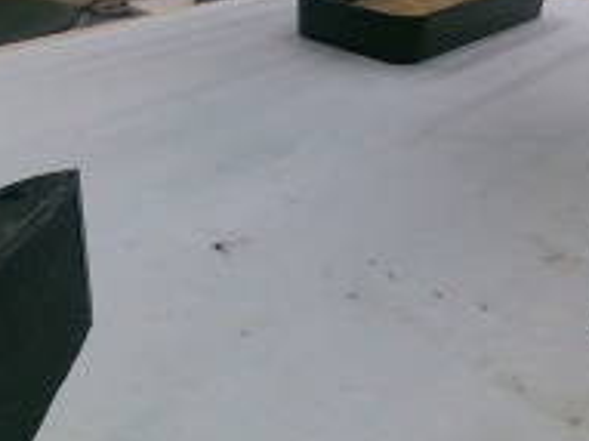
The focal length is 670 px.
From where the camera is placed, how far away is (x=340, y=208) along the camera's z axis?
0.845 ft

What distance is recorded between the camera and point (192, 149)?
294mm

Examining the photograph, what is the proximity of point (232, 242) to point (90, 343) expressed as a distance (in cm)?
6.4

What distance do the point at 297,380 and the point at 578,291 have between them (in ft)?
0.33

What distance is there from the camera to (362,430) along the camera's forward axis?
0.553ft

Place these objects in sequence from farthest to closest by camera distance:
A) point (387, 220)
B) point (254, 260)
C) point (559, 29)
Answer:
point (559, 29) → point (387, 220) → point (254, 260)

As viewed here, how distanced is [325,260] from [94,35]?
27.7cm

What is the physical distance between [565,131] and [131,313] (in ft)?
0.77

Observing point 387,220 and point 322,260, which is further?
point 387,220

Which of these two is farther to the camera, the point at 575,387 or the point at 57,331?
the point at 575,387

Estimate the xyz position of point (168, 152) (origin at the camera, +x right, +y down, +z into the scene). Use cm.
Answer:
(-5.5, -3.0, 29.1)

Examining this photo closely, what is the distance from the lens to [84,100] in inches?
13.19

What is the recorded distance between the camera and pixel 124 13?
2.58m

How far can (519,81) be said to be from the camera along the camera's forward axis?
386 mm

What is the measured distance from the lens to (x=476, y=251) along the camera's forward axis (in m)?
0.24

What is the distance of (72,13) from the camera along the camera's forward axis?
1244 mm

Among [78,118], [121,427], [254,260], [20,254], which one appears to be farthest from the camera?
[78,118]

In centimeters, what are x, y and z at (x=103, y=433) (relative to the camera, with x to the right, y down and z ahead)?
(-4.6, 5.1, 16.4)

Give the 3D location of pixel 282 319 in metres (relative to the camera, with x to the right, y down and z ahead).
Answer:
(-0.004, 0.029, 0.202)

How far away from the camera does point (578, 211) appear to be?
264mm

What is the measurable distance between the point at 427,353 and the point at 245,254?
70mm

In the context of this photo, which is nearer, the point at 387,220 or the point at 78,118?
the point at 387,220

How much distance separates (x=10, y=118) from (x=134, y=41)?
5.06 inches
